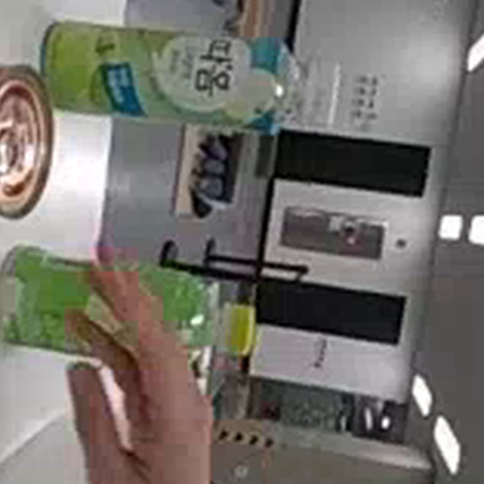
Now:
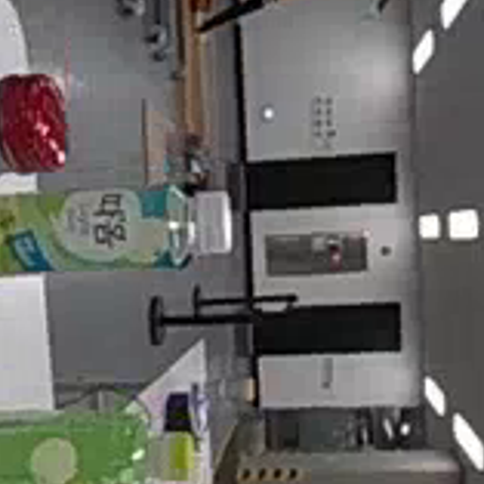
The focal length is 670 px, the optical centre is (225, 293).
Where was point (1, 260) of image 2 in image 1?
[91, 88]
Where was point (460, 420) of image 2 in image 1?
[443, 423]
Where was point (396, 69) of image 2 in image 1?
[450, 61]
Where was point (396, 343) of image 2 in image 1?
[394, 337]
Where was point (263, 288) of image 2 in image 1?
[274, 255]
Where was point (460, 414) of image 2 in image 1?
[444, 417]
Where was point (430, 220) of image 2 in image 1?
[452, 220]
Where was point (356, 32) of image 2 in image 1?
[417, 16]
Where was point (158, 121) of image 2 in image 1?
hidden
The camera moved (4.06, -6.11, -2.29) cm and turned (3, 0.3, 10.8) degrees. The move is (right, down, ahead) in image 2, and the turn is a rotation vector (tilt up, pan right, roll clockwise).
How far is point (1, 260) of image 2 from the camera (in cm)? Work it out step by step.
Same point in image 1: (91, 88)
Lens distortion: small
With the camera's turn undone = (91, 88) rotated by (-3, -0.3, -10.8) degrees = (57, 154)
Disparity in y = 154 - 260 = -106 px
Pixels from centre = 154 - 293 = -139 px
Depth = (focal length × move down - pixels from centre × move ahead) / disparity = (670 × (-6.11) - (-139) × (-2.29)) / (-106) = (-4093.7 - 318.31) / (-106) = -4412.01 / (-106) = 41.6 cm
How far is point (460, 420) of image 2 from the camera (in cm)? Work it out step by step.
Same point in image 1: (443, 423)
Lens distortion: small
With the camera's turn undone = (443, 423) rotated by (-3, -0.3, -10.8) degrees = (465, 416)
Disparity in x = 465 - 460 = 5 px, too small to triangulate
Depth ≈ 719.7 cm
